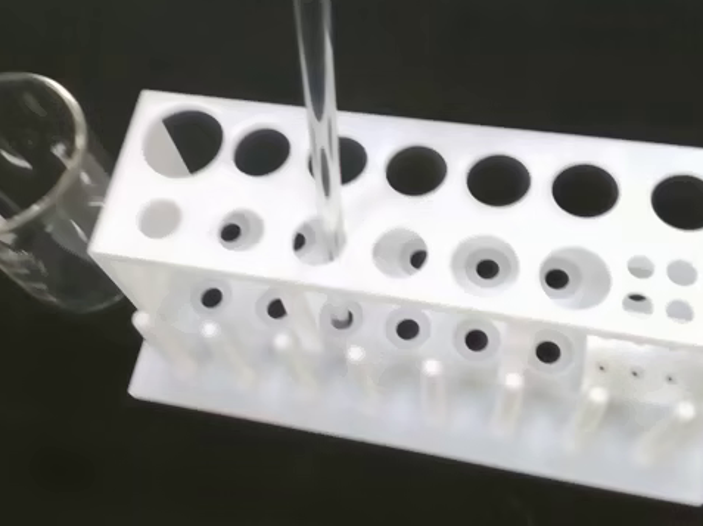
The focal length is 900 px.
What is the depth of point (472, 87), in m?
0.432
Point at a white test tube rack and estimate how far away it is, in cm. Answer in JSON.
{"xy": [535, 293], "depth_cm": 28.9}
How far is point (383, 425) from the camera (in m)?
0.361
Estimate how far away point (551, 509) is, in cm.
34.4
